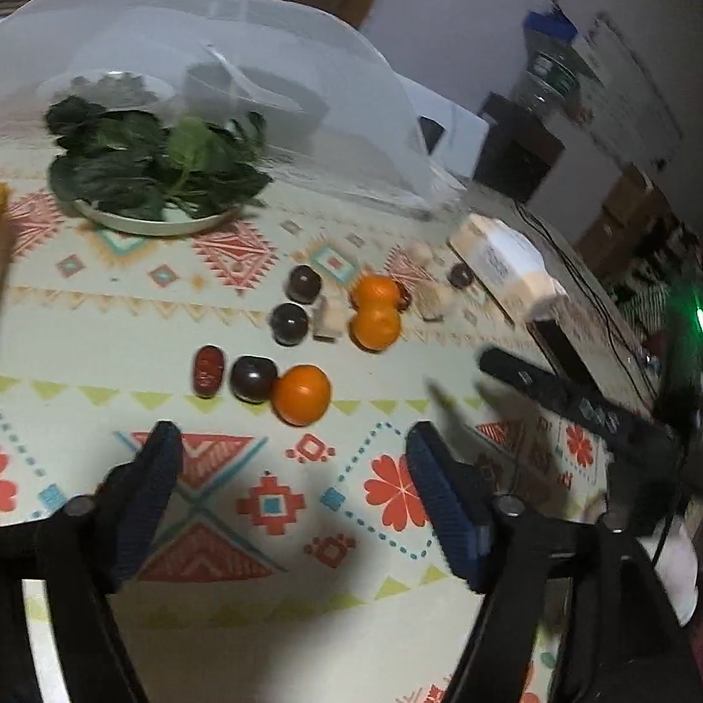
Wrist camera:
<question>is the dark round fruit at (251, 380) less than 4.9 cm across
Reply YES or NO.</question>
<answer>YES</answer>
<question>Hey, the place where the orange at (300, 397) is: how would the dark round fruit at (251, 380) have to move to get there, in the camera's left/right, up/down and forward/back? In cm, please.</question>
<answer>right: 2.7; down: 0.8; back: 0.8</answer>
<question>Is the orange at (300, 397) narrow enough to go between the gripper's fingers at their full opening of 5.7 cm? Reply YES or NO.</question>
<answer>YES</answer>
